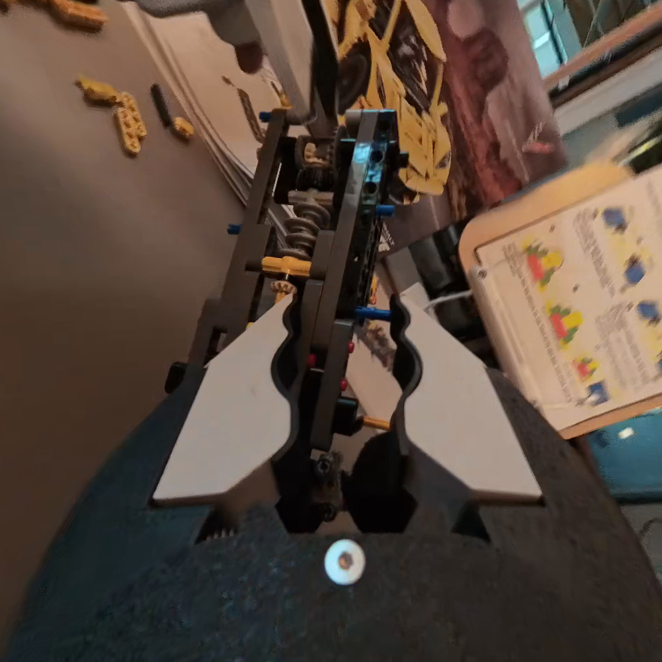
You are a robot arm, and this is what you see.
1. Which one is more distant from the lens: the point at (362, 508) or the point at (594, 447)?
the point at (594, 447)
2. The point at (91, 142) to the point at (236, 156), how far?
0.113 m
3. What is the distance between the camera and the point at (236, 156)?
0.298 m
